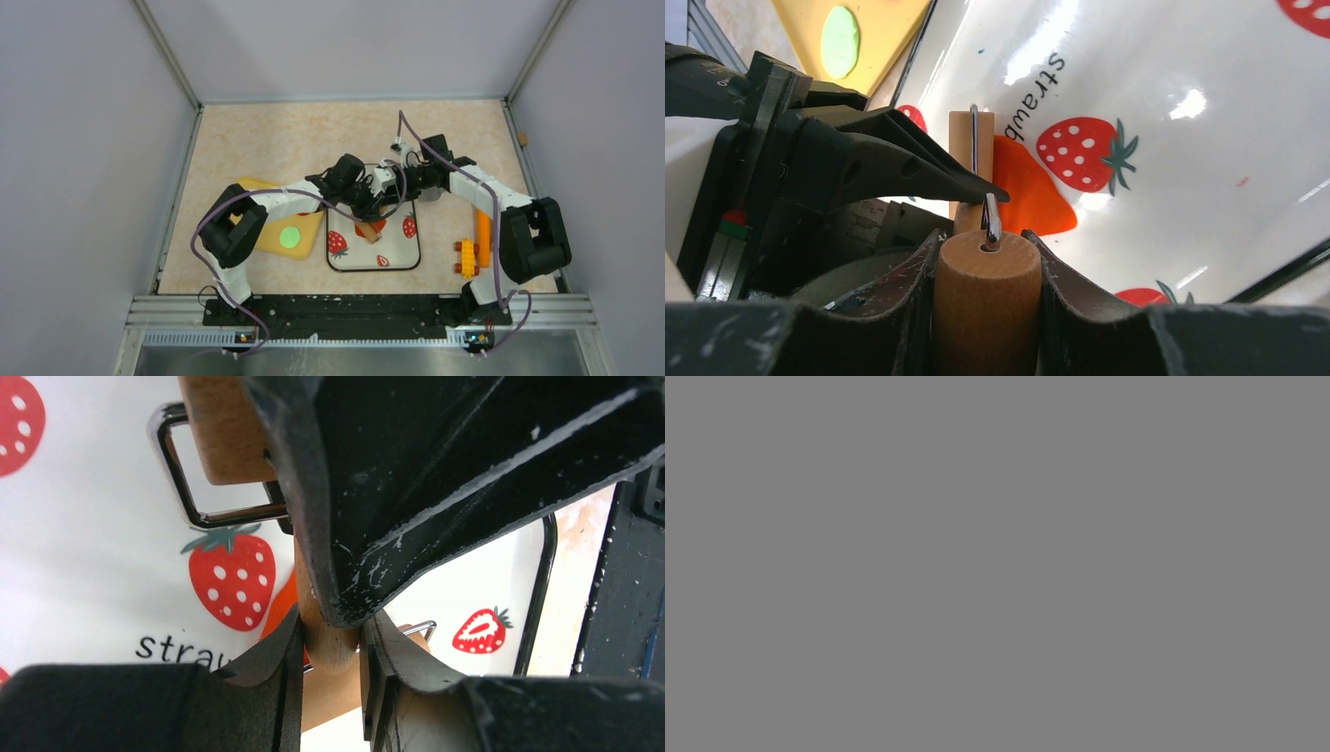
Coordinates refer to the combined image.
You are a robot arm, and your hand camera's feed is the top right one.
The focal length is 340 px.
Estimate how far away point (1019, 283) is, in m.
0.09
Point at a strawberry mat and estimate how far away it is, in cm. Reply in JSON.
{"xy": [1175, 157], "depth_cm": 18.1}
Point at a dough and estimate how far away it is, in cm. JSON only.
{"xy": [1026, 192], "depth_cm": 24.0}
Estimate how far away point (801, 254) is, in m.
0.12
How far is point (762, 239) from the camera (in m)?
0.09
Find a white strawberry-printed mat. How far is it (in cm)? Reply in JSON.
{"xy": [1175, 236], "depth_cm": 18.9}
